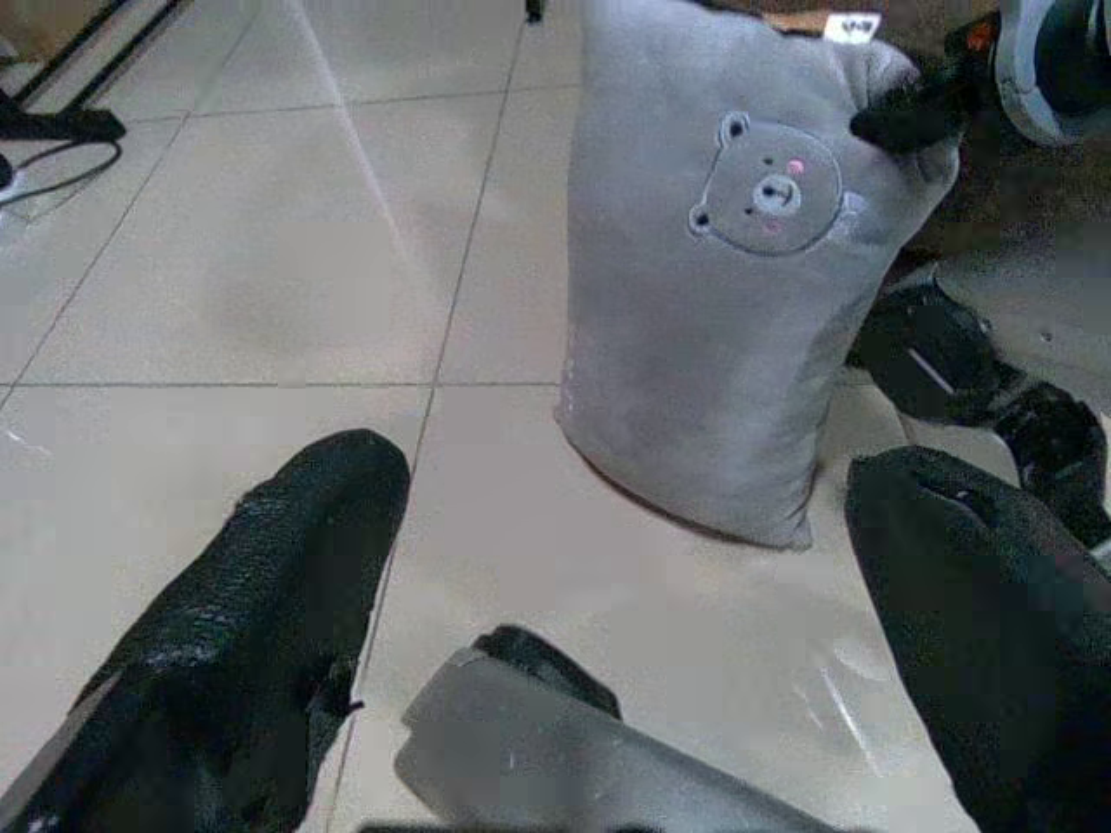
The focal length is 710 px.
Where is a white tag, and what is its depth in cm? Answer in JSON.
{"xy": [854, 30], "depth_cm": 38.5}
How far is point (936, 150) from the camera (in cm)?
37.6
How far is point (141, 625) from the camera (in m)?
0.062
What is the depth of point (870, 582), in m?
0.097
